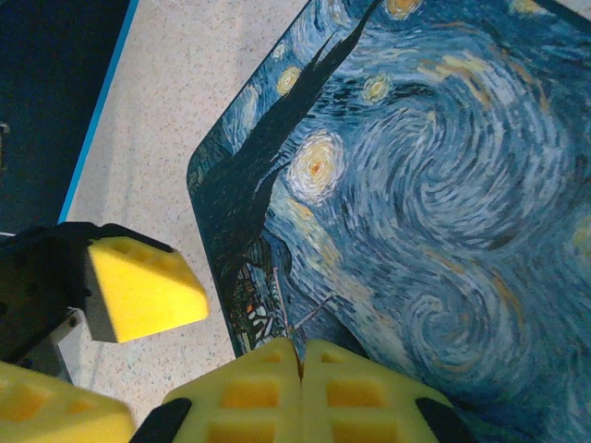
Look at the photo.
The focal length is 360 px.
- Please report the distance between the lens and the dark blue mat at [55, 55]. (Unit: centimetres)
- Roughly 53cm
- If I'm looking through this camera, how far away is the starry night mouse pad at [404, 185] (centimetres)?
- Roughly 9cm
